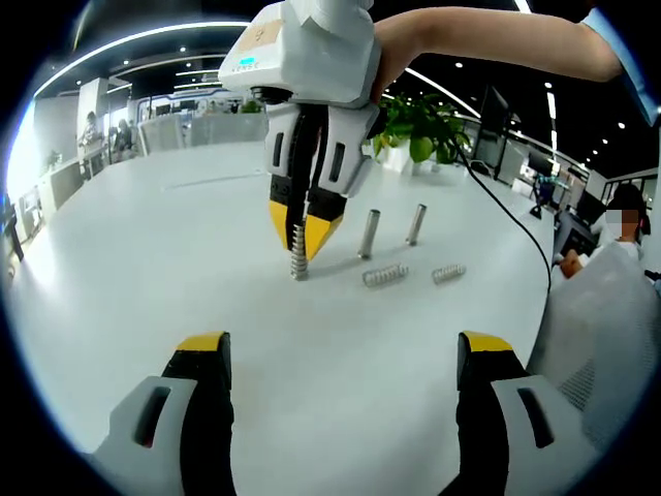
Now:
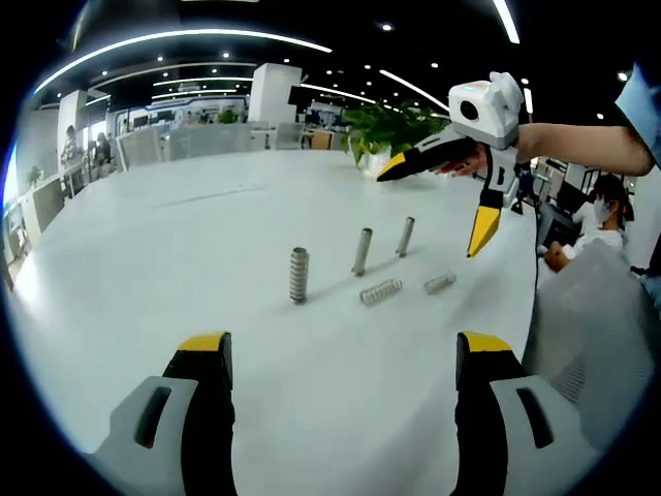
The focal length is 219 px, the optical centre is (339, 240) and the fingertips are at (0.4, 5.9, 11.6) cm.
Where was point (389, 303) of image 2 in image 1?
[393, 288]
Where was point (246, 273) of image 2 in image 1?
[253, 252]
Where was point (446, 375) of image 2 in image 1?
[445, 368]
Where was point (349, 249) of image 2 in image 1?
[358, 234]
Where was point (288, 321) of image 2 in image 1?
[290, 301]
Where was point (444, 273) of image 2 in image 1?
[454, 264]
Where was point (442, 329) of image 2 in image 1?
[446, 319]
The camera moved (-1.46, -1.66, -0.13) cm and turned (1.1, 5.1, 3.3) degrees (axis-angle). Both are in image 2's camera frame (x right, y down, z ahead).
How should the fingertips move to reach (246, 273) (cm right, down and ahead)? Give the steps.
Same point in image 1: (253, 252)
Lens distortion: too large to triangulate
Estimated depth: about 23.1 cm
Right of the camera: about -10.5 cm
Down from the camera: about 3.7 cm
Offset = (right, down, depth) - fingertips = (-10.5, 3.7, 23.1) - (0.4, 5.9, 11.6) = (-10.9, -2.2, 11.5) cm
Would the fingertips close on that exact spot? no
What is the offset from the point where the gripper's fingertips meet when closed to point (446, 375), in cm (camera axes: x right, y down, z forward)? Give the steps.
Same point in image 1: (445, 368)
Lens distortion: too large to triangulate
Estimated depth: about 14.6 cm
Right of the camera: about 9.3 cm
Down from the camera: about 11.7 cm
Offset = (right, down, depth) - fingertips = (9.3, 11.7, 14.6) - (0.4, 5.9, 11.6) = (8.9, 5.8, 3.0) cm
Would the fingertips close on that exact spot? no
